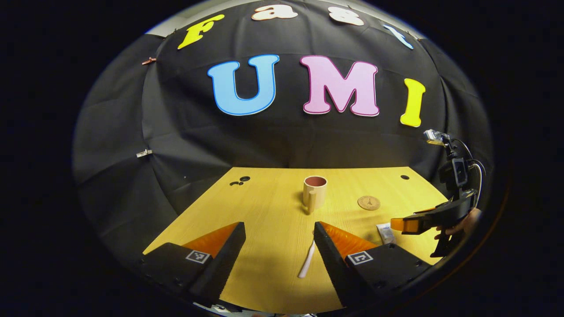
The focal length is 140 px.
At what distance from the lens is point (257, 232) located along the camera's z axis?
1.139 ft

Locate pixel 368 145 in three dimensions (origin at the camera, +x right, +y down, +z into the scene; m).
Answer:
(0.439, -0.094, 0.605)

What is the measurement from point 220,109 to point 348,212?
28.06 inches

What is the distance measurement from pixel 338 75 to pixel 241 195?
698 millimetres

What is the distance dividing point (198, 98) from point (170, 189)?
22.15 inches

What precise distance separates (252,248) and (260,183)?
35.0 cm

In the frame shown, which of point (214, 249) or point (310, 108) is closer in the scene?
point (214, 249)

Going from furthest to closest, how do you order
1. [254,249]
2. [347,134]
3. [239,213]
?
[347,134], [239,213], [254,249]

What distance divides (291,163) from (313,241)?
0.47 metres

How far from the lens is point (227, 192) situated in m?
0.55

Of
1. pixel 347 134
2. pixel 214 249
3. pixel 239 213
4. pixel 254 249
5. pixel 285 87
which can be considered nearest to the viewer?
pixel 214 249

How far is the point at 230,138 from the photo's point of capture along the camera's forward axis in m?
0.67

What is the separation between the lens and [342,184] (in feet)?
1.84

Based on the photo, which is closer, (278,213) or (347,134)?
(278,213)

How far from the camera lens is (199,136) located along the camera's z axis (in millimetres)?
642

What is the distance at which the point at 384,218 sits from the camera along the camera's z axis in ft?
1.09

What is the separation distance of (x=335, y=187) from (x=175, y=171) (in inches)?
31.46

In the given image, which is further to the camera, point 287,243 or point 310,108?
point 310,108

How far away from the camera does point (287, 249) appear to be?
28.8 centimetres

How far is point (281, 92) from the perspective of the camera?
1.749 ft

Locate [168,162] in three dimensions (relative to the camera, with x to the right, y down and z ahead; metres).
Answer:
(-0.594, 0.003, 0.575)

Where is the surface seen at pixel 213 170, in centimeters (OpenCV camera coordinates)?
(-37.4, 5.4, 72.6)

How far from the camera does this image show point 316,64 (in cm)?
44.5
